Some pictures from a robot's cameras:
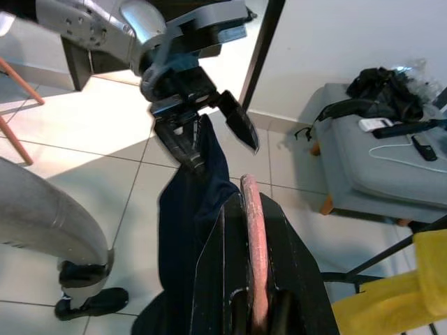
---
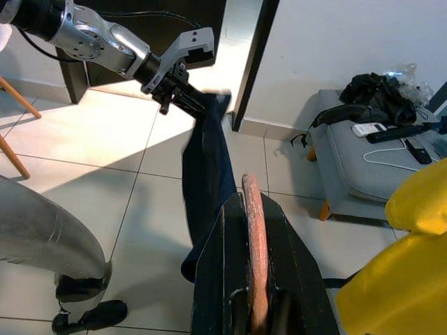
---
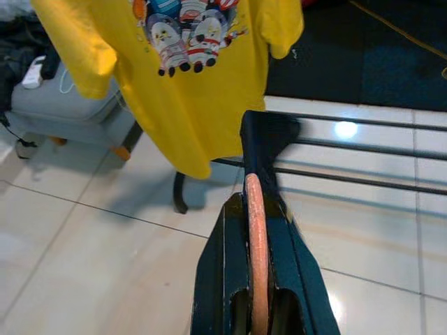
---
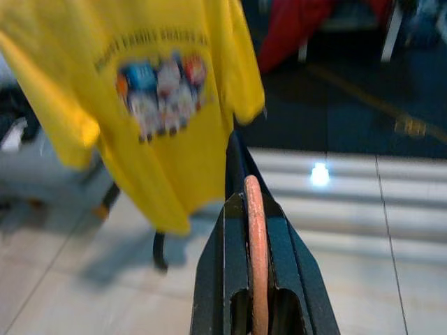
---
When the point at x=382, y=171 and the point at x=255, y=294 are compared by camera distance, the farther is the point at x=382, y=171.
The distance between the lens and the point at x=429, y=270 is 0.818 m.
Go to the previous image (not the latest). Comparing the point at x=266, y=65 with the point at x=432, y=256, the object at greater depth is the point at x=432, y=256.
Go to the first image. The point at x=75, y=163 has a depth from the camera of 1.063 m.
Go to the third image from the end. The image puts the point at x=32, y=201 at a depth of 0.368 m.
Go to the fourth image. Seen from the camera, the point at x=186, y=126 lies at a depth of 0.579 m.
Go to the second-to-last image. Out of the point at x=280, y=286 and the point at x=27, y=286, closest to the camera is the point at x=280, y=286.
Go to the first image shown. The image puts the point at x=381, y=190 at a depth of 0.856 m.
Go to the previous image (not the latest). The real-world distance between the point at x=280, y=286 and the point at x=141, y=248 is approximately 0.878 m.
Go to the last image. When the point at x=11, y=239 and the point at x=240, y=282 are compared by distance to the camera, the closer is the point at x=240, y=282.
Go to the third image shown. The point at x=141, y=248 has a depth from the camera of 0.871 m.
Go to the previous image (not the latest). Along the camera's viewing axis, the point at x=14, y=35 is 0.847 m out.
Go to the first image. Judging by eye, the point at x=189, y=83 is 0.277 m from the camera.
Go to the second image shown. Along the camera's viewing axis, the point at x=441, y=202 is 0.442 m out.
